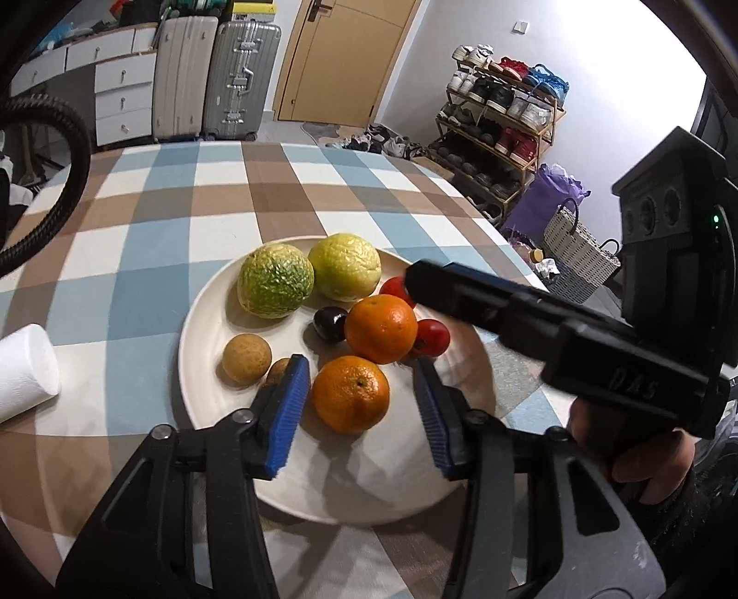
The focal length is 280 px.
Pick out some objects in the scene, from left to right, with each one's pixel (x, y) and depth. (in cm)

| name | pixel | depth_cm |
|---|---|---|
| gray suitcase | [242, 61] | 104.1 |
| dark purple grape | [329, 321] | 17.3 |
| white plate | [387, 473] | 13.5 |
| red cherry tomato | [394, 286] | 20.6 |
| red cherry tomato | [433, 338] | 18.5 |
| purple bag | [551, 185] | 108.5 |
| woven basket | [584, 265] | 82.5 |

